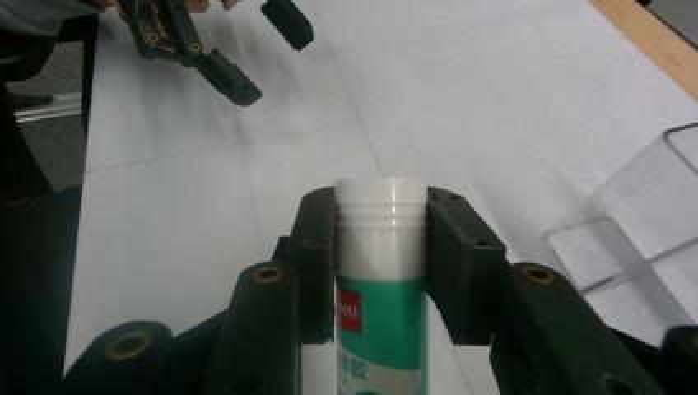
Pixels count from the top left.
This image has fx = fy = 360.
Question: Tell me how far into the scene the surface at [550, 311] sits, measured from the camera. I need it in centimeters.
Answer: Estimated at 5.6 cm.

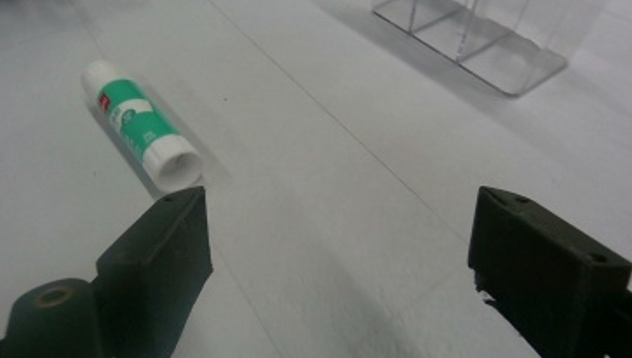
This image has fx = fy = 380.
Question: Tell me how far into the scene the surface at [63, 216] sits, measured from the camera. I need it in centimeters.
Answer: Estimated at 18.1 cm.

